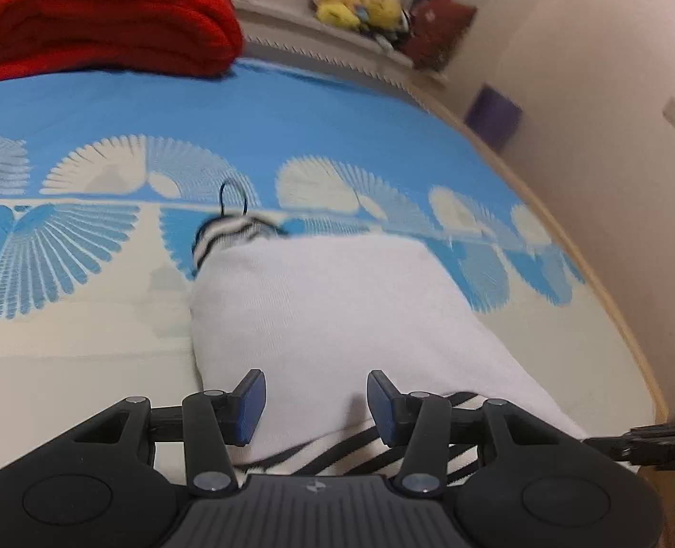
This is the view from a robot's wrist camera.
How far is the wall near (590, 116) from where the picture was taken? 100.6 cm
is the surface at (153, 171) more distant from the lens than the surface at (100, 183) yes
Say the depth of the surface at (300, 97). 75.8 cm
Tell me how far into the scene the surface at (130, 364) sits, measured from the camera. 22.4 cm
